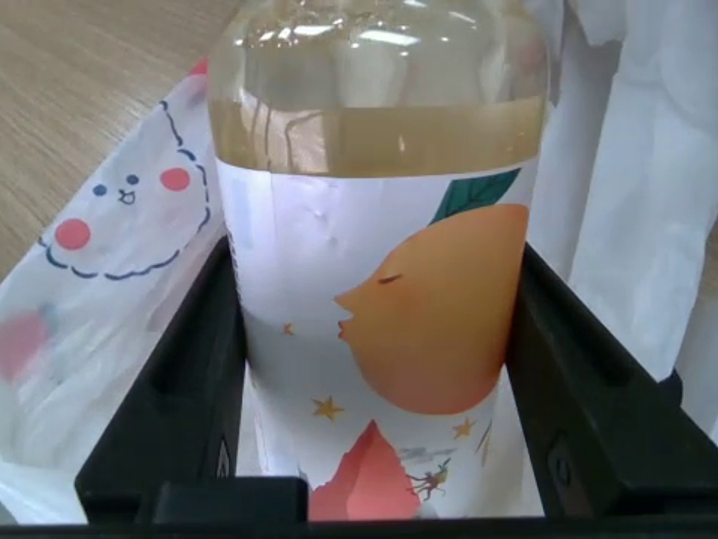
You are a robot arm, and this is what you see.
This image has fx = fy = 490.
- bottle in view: yes
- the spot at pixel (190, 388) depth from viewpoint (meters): 0.080
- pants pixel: not in view
